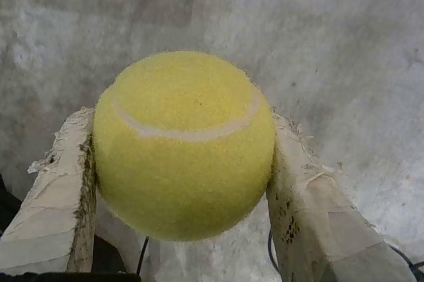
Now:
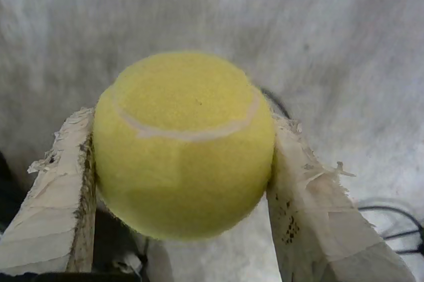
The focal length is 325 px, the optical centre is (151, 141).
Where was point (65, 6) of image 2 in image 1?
[74, 38]
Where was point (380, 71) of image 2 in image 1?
[361, 109]
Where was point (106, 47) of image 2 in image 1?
[109, 76]
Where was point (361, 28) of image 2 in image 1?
[342, 69]
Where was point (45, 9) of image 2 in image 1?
[56, 40]
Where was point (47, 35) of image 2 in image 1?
[55, 63]
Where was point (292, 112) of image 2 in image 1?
hidden
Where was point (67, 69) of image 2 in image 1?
[71, 94]
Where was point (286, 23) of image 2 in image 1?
[275, 62]
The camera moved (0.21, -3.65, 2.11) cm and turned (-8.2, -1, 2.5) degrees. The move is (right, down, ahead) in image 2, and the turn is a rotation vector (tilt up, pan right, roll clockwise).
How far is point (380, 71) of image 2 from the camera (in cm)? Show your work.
Match in image 1: (361, 109)
Lens distortion: small
Without the rotation = (361, 109) rotated by (8.2, 1, -2.5) degrees = (372, 51)
Disparity in y = 51 − 71 = -20 px
Pixels from centre = 51 − 141 = -90 px
Depth = (focal length × move down − pixels from centre × move ahead) / disparity = (325 × (-3.65) − (-90) × 2.11) / (-20) = (-1186.25 − (-189.9)) / (-20) = -996.35 / (-20) = 49.8 cm
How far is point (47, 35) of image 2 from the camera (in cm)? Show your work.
Match in image 1: (55, 63)
Lens distortion: small
Without the rotation = (55, 63) rotated by (8.2, 1, -2.5) degrees = (52, 17)
Disparity in y = 17 − 35 = -18 px
Pixels from centre = 17 − 141 = -124 px
Depth = (focal length × move down − pixels from centre × move ahead) / disparity = (325 × (-3.65) − (-124) × 2.11) / (-18) = (-1186.25 − (-261.64)) / (-18) = -924.61 / (-18) = 51.4 cm
